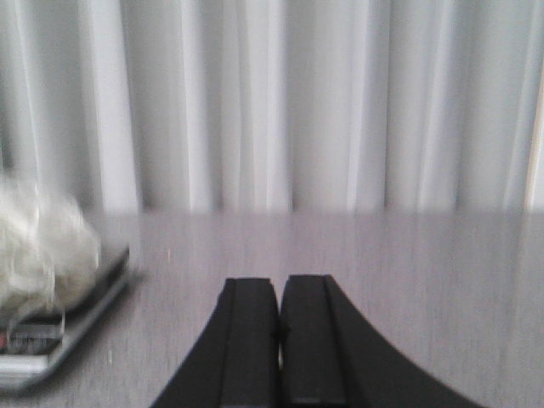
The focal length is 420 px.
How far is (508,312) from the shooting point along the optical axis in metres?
0.39

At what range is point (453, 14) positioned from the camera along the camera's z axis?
2.162ft

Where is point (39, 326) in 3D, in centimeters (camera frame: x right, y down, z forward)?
(-17.8, 10.2, 32.6)

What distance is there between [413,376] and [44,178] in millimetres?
778

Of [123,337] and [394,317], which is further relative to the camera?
[394,317]

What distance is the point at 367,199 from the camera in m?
0.74

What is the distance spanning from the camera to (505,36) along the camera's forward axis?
0.68 meters

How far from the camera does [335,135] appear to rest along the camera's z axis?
0.73 metres

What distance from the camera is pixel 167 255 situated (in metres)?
0.54

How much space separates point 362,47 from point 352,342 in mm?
662

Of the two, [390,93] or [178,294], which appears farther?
[390,93]

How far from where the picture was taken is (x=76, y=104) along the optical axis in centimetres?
73.0

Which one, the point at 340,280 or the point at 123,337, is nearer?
the point at 123,337

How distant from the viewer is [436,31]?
0.67m

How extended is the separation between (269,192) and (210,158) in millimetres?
119

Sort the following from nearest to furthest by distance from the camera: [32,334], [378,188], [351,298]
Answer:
[32,334]
[351,298]
[378,188]

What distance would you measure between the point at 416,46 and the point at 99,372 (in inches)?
25.18

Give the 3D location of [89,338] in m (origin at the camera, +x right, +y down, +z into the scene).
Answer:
(-0.150, 0.121, 0.353)

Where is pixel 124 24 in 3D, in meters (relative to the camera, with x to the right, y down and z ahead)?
(-0.232, -0.272, 0.675)

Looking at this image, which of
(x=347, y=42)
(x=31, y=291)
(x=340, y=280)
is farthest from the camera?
(x=347, y=42)

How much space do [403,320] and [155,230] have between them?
1.295 ft

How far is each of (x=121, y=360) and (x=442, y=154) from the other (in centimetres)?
60.9

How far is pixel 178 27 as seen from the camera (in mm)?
687
